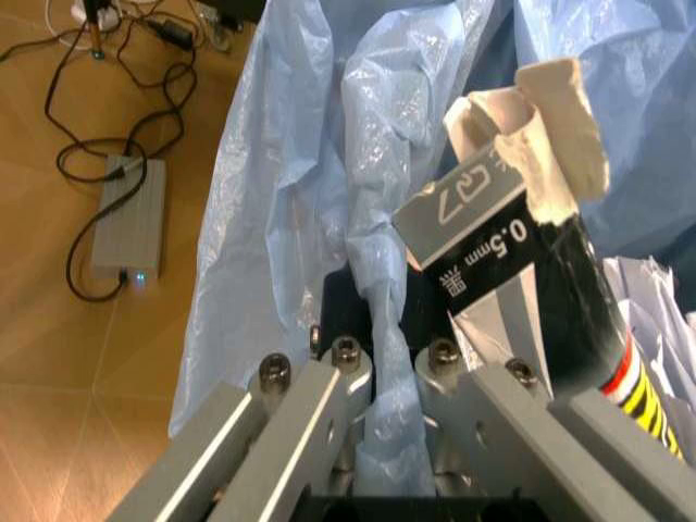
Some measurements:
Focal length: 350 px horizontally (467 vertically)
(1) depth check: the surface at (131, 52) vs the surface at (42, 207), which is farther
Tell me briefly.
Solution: The surface at (131, 52) is further away.
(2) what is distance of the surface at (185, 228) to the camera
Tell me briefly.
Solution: That's 92.4 centimeters.
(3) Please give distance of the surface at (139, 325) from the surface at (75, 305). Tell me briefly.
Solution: ~13.4 centimeters
